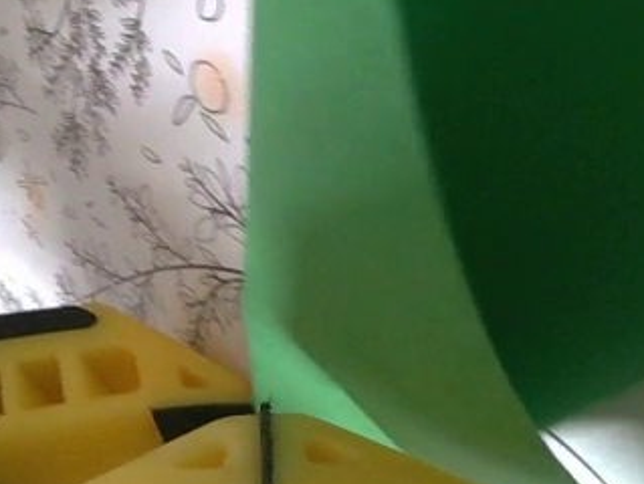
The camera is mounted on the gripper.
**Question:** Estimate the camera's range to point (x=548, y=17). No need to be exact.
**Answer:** 0.07m.

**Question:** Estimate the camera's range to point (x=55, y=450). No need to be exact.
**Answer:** 0.14m.

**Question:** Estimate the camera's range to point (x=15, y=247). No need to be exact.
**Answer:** 0.23m.

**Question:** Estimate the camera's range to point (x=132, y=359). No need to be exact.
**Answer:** 0.15m.

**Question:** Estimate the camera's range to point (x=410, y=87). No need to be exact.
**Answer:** 0.09m.

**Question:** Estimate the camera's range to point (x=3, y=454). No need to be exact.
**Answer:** 0.13m.

